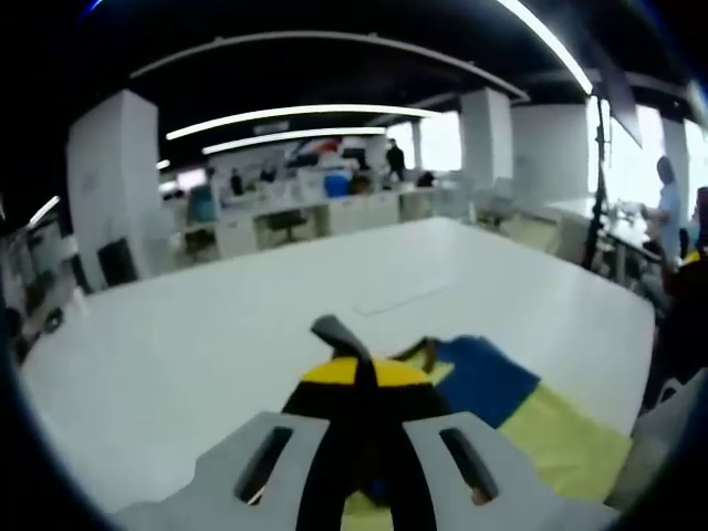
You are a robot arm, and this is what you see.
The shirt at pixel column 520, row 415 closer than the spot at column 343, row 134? yes
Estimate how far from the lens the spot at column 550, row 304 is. Close to 43.1 cm.
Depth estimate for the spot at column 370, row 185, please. The depth is 252.2 cm.
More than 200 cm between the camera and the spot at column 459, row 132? yes
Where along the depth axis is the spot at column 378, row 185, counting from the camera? The depth is 266.5 cm.
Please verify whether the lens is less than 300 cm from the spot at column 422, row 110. no
